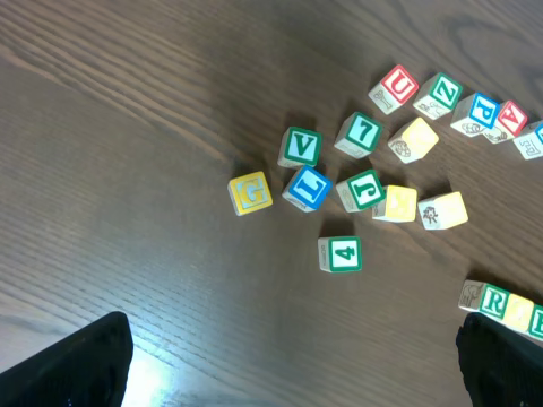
Operator: On which side, left or right, of the fingers is the blue-lettered cube @ (308, 188)?
Options: left | right
Robot: right
Operator: How much space is there between your fingertips and the block @ (414, 140)?
Options: 294 millimetres | 202 millimetres
Robot: 294 millimetres
Operator: What's the z-distance of the yellow cube @ (394, 209) from the camera?
Options: 338 millimetres | 216 millimetres
Robot: 338 millimetres
